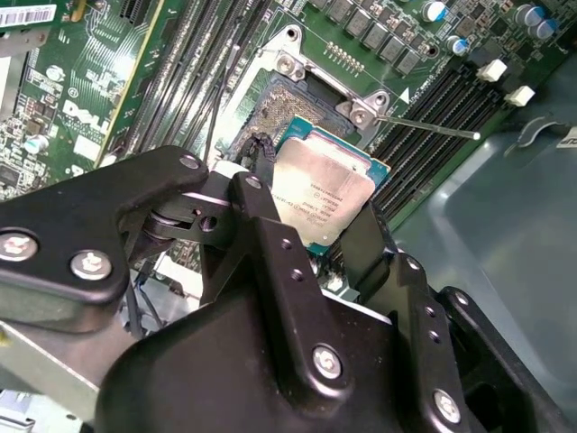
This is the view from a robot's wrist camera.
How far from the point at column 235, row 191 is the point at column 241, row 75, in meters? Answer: 0.098 meters.
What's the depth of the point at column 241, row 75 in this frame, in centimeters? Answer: 18.2 centimeters.
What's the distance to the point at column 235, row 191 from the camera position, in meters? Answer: 0.108 meters.
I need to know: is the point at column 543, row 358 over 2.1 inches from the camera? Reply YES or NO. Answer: YES.
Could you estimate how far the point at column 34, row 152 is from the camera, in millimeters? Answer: 206 millimeters.
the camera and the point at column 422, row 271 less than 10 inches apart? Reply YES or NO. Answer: YES.
